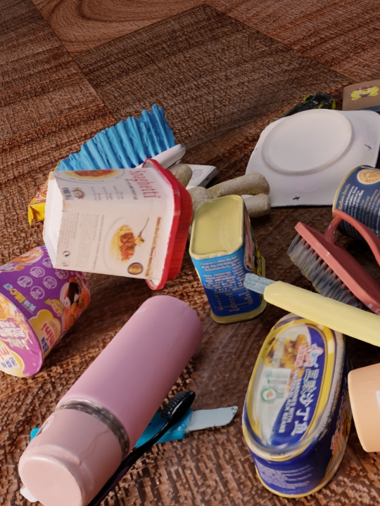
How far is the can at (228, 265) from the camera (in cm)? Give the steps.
Edges: (208, 201), (247, 319)
Actual size ~ 12.3 cm
Size in pixels = sqrt((247 - 208)**2 + (319 - 201)**2) = 124 px
Focal length ~ 650 px
Distance = focal length * actual size / size in pixels = 650 * 12.3 / 124 = 64.5 cm
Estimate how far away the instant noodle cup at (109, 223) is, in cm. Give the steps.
Edges: (43, 220), (191, 220)
Actual size ~ 14.9 cm
Size in pixels = 191 - 43 = 148 px
Distance = focal length * actual size / size in pixels = 650 * 14.9 / 148 = 65.4 cm
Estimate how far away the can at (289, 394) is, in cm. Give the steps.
Edges: (322, 325), (279, 496)
Actual size ~ 13.6 cm
Size in pixels = sqrt((322 - 279)**2 + (496 - 325)**2) = 176 px
Distance = focal length * actual size / size in pixels = 650 * 13.6 / 176 = 50.2 cm
